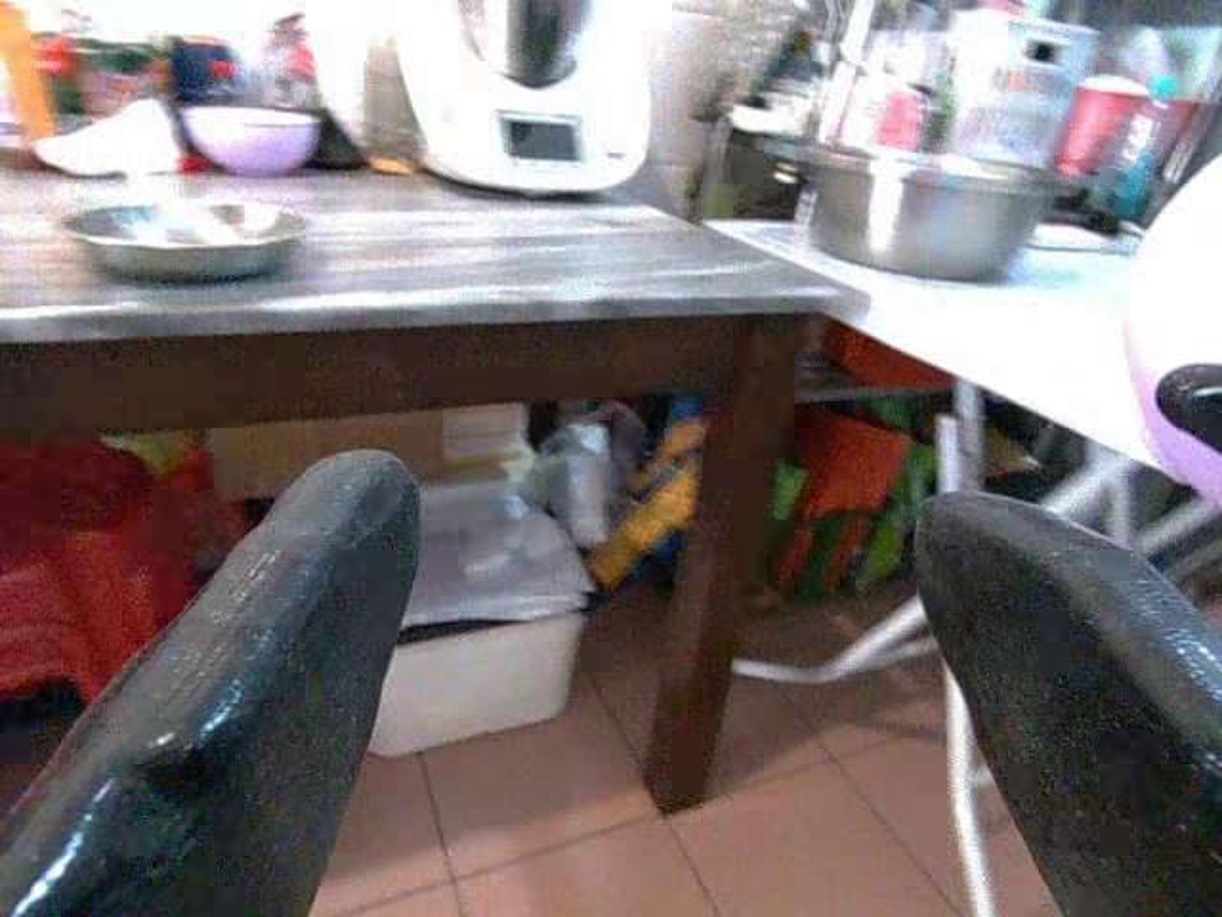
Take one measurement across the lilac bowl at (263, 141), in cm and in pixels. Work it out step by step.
True size ≈ 13.9 cm
Edge pixels: (190, 139), (316, 143)
Apparent size = √((316 - 190)² + (143 - 139)²) = 126 px
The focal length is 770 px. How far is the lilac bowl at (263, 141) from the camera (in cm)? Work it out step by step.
Depth = focal length · true size / apparent size = 770 · 13.9 / 126 = 84.9 cm
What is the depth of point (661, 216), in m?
0.92
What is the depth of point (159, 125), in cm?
86.5
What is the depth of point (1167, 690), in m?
0.06
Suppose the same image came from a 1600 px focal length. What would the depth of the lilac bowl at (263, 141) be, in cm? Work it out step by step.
Depth = focal length · true size / apparent size = 1600 · 13.9 / 126 = 176.5 cm
